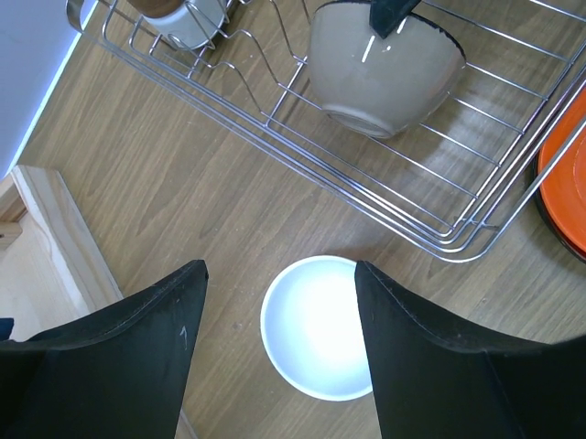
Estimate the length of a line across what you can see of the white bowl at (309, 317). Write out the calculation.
Physical size ≈ 11.4 cm
Edge pixels: (303, 260), (321, 398)
Size in pixels = sqrt((321 - 303)^2 + (398 - 260)^2) = 139 px
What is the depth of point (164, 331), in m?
0.103
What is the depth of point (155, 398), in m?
0.097
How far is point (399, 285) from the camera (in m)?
0.112
